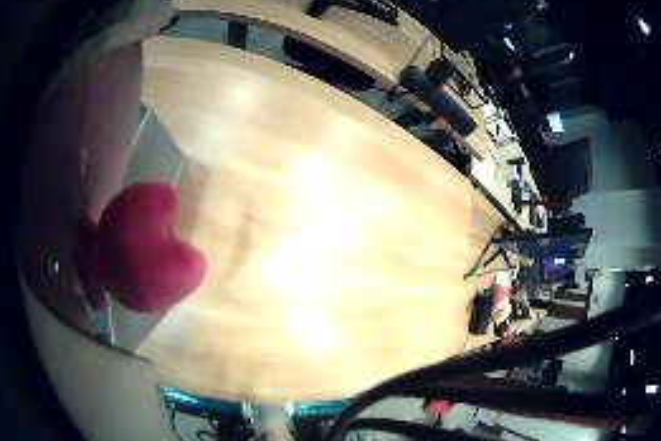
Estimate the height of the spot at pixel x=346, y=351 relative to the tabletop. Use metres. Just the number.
0.000
